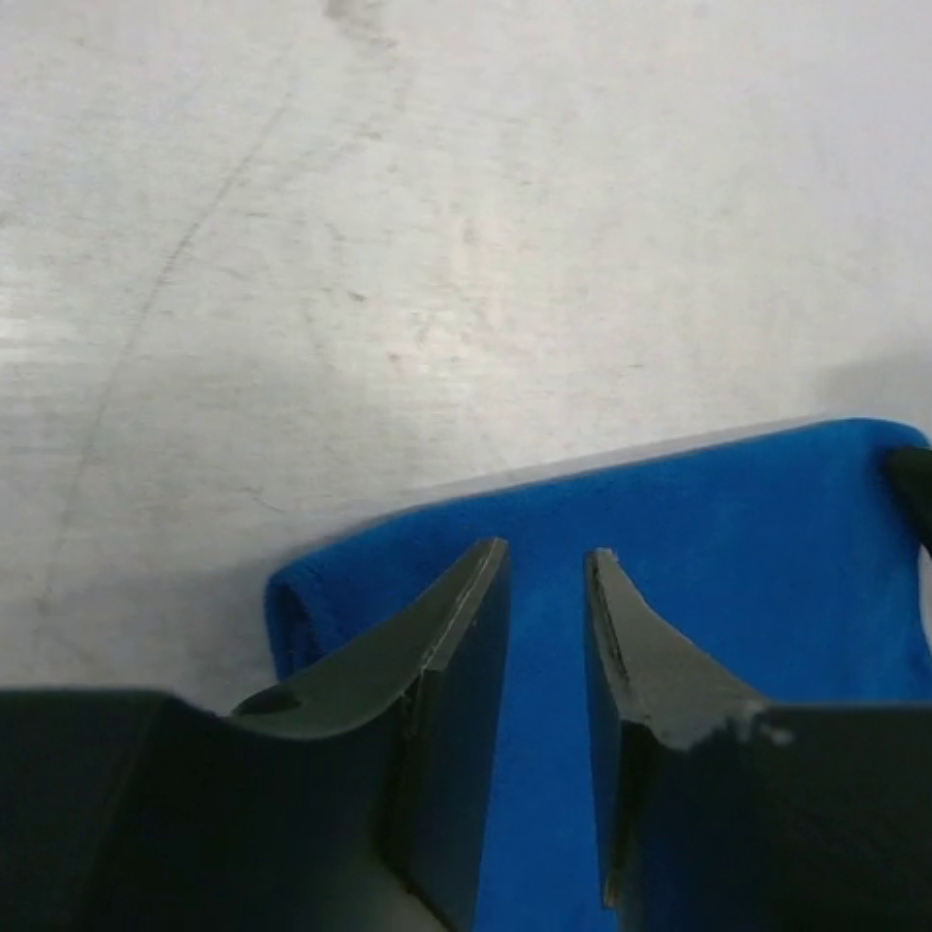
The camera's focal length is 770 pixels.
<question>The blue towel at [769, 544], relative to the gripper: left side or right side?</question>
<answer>Right</answer>
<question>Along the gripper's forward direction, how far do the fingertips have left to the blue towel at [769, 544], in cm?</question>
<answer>8 cm</answer>
